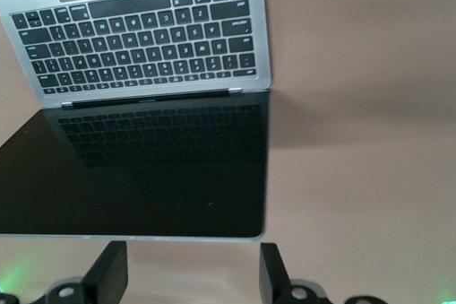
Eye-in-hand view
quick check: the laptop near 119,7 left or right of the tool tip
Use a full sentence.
In this image, the laptop near 119,7 sits on the gripper's left.

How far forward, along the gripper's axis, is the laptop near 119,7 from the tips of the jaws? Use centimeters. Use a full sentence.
The remaining forward travel before the fingers are even with the laptop near 119,7 is 22.8 cm.

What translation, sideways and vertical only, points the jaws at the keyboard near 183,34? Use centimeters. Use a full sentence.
Relative to where the gripper currently aims, the keyboard near 183,34 lies 2.5 cm left and 14.0 cm up.

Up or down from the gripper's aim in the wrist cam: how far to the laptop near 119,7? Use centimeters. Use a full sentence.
In the tool frame, the up-or-down offset from the tool line to the laptop near 119,7 is 16.8 cm up.

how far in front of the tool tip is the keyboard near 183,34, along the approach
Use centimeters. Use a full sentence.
Along the gripper's pointing direction, the keyboard near 183,34 lies ahead of the fingertips by 22.9 cm.

